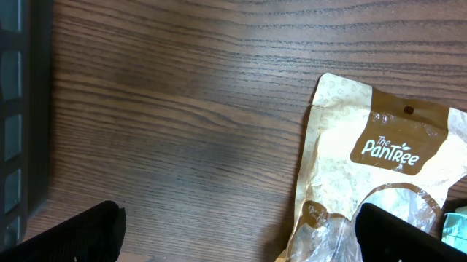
How far are the pincers' tips from the tan PanTree pouch at <384, 156>? Answer: approximately 16.2 centimeters
